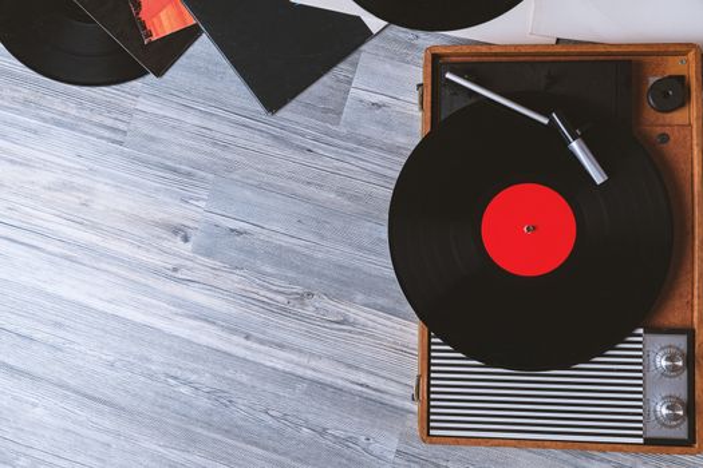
The z-distance from the camera to the red record label at pixel (528, 229) is 1.27 m.
Depth-wise, of the spot at (114, 110) and the striped speaker grille at pixel (538, 399), the nearer is the striped speaker grille at pixel (538, 399).
By my estimate, the spot at (220, 325) is 1.56 m from the camera.
The range from the camera to the spot at (134, 276) is 1.58 m.
Straight-line distance, the striped speaker grille at pixel (538, 399) to the spot at (114, 110): 0.69 m.
The camera sees the spot at (205, 48) at a depth of 1.56 m.
